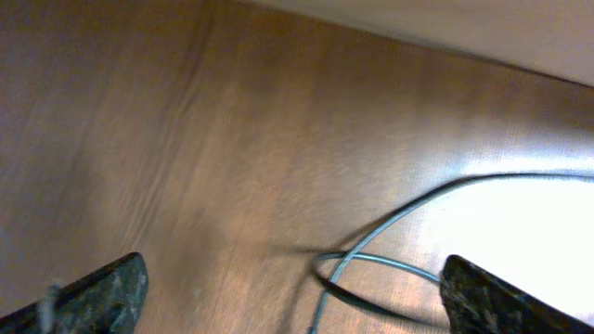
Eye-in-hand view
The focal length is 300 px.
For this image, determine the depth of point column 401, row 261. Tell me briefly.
Point column 401, row 261 appears at a camera distance of 0.251 m.
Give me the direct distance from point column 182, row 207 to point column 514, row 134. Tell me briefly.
The 3D distance between point column 182, row 207 and point column 514, row 134 comes to 0.298 m.
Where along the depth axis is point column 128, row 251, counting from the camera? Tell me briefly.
Measured from the camera, point column 128, row 251 is 0.266 m away.
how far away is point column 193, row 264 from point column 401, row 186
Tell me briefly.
Going straight from point column 401, row 186 to point column 193, row 264 covers 0.192 m.
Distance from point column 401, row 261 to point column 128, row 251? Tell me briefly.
Taking depth into account, point column 128, row 251 and point column 401, row 261 are 0.237 m apart.
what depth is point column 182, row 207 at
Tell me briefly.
Measured from the camera, point column 182, row 207 is 0.268 m away.
